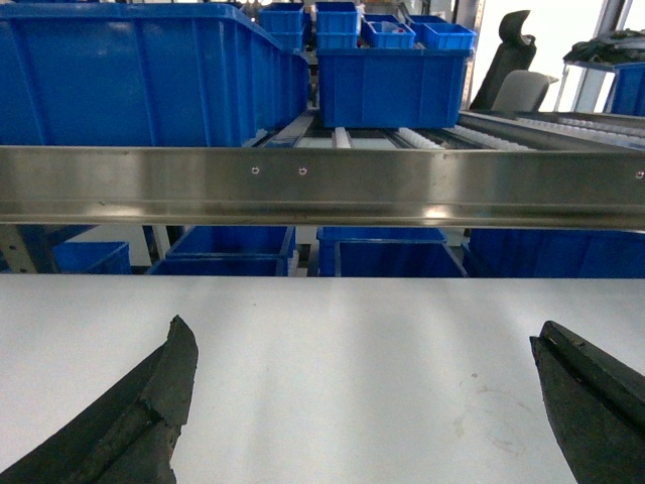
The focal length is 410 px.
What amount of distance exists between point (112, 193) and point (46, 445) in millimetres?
508

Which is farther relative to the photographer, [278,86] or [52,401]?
[278,86]

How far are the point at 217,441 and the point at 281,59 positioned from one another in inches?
29.01

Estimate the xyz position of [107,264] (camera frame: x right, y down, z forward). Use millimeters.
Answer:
(-683, 36, 1246)

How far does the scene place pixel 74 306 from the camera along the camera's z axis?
21.19 inches

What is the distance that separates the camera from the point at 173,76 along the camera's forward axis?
0.470 m

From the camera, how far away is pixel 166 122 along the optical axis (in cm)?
49.3

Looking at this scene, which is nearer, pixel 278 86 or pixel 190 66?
pixel 190 66

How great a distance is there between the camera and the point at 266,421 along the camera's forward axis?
1.256 feet

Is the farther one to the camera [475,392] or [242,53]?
[242,53]

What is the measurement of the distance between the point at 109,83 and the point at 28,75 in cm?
9.0

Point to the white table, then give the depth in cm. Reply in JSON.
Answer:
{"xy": [353, 352], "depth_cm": 46.5}

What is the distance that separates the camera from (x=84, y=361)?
0.448 metres

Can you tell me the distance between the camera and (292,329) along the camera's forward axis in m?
0.498

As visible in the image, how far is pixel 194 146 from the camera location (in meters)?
0.501

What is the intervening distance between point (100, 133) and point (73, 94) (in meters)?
0.050

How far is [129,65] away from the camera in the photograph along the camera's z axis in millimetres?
464

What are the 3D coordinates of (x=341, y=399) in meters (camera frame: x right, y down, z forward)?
(0.009, 0.146, 0.406)
